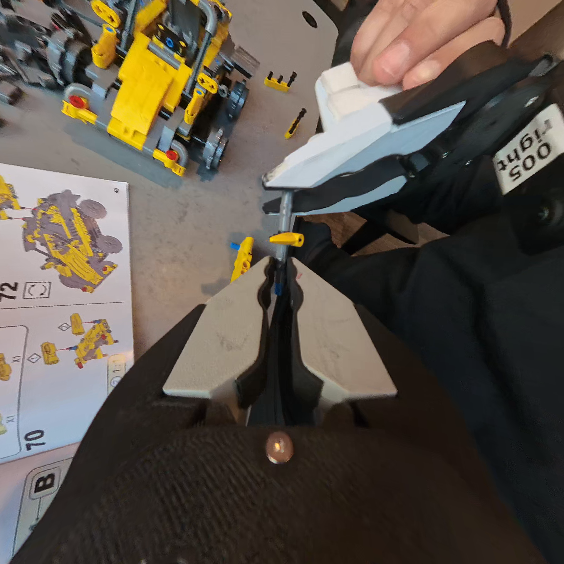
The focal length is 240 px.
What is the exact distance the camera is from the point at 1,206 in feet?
0.50

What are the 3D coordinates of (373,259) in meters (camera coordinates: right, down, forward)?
(0.126, -0.031, 0.325)

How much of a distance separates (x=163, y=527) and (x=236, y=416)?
0.04 m

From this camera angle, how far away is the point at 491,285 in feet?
0.74

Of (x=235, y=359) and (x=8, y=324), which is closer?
(x=235, y=359)

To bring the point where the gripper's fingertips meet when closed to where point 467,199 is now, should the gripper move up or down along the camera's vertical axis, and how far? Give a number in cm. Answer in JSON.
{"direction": "up", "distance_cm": 10.5}

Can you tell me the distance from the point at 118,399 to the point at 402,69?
0.19m

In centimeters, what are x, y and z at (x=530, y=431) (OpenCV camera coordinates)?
(17.9, 10.7, 17.0)

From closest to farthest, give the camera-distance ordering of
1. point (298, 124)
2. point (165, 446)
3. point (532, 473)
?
point (165, 446), point (532, 473), point (298, 124)

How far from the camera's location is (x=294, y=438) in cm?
5.1

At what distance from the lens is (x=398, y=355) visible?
74mm

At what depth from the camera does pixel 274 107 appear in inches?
12.56

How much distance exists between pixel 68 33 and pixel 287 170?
20.0cm

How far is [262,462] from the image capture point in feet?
0.16

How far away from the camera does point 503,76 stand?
4.15 inches

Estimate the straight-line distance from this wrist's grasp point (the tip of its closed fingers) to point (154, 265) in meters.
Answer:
0.11

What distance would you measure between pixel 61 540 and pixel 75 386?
0.13 meters

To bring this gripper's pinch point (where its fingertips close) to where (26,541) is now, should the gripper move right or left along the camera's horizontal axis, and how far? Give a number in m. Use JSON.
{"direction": "left", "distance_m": 0.045}

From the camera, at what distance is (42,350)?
0.14m

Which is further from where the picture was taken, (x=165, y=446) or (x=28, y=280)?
(x=28, y=280)

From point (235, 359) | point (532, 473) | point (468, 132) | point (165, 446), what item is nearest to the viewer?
point (165, 446)

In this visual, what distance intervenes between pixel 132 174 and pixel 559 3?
21.376ft

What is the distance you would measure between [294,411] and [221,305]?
23.7cm

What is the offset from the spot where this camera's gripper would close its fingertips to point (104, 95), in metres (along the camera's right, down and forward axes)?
(-0.128, -0.120, 0.018)

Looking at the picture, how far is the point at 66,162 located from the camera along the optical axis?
0.18m

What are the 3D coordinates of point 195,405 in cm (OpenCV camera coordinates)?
(-2.2, 3.2, 6.1)

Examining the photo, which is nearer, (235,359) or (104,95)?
(235,359)
